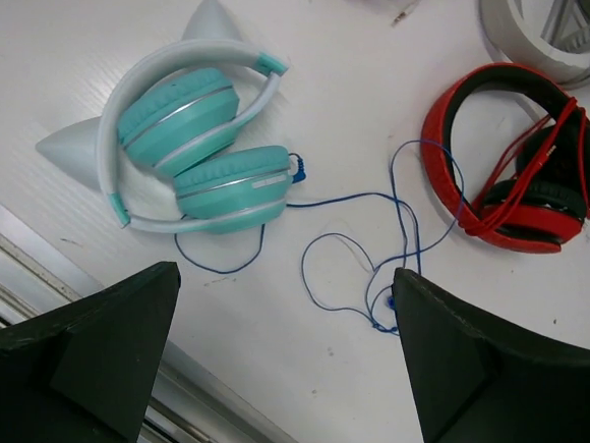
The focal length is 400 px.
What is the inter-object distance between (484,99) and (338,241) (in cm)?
21.7

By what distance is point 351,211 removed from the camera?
1.233 feet

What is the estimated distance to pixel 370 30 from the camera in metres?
0.374

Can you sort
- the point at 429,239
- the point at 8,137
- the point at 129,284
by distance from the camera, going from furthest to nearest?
the point at 429,239, the point at 8,137, the point at 129,284

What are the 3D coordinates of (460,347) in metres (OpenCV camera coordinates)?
(0.036, 0.028, 0.086)

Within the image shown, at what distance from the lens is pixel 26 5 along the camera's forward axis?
0.297m

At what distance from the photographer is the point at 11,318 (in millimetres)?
312

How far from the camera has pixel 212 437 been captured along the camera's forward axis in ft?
1.158

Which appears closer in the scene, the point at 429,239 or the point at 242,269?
the point at 242,269

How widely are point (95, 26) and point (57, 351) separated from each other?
310mm

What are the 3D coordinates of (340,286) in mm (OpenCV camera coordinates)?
(43, 61, 376)

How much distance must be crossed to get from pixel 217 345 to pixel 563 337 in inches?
15.71

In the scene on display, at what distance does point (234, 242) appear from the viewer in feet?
1.138

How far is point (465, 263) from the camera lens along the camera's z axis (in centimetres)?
41.5

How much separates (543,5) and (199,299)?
46.6 cm

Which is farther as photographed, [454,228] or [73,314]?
[454,228]

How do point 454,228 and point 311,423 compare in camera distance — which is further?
point 454,228

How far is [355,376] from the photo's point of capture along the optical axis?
1.262ft

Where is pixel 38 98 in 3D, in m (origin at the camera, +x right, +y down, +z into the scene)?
(-0.193, -0.093, 0.302)

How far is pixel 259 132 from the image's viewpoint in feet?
1.145

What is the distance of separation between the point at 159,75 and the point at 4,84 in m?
0.119

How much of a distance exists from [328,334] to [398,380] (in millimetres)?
94

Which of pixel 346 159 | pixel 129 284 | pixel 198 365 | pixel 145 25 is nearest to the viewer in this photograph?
pixel 129 284
